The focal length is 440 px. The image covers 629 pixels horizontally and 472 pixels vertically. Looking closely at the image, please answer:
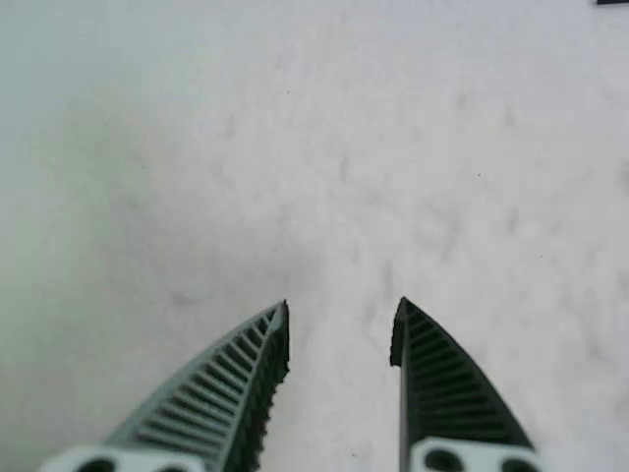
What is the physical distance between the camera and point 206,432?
0.09 metres

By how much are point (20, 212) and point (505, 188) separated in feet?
0.66

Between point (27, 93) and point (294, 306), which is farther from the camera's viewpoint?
point (27, 93)

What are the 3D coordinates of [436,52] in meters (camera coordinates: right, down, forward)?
(0.053, -0.079, 0.193)

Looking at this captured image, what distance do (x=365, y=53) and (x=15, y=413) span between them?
0.20 metres

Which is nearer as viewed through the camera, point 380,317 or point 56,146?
point 380,317

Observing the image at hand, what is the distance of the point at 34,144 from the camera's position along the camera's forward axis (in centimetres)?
19.6

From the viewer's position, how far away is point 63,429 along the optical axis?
168mm

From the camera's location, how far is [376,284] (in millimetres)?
170

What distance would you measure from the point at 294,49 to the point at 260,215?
0.248 ft

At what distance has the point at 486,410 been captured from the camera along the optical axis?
0.270 ft

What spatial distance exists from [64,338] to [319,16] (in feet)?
0.57

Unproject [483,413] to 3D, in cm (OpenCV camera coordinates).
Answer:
(3.1, 3.3, 8.2)

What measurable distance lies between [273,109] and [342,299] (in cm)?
8.5

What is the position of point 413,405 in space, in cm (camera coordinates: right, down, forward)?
(1.9, 3.3, 8.6)

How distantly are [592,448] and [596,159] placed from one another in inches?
4.35

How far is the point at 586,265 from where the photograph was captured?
17.1cm

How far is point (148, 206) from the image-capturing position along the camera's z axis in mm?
184

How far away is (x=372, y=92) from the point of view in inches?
7.40

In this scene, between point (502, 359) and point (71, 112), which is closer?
point (502, 359)

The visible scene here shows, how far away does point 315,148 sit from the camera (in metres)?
0.18
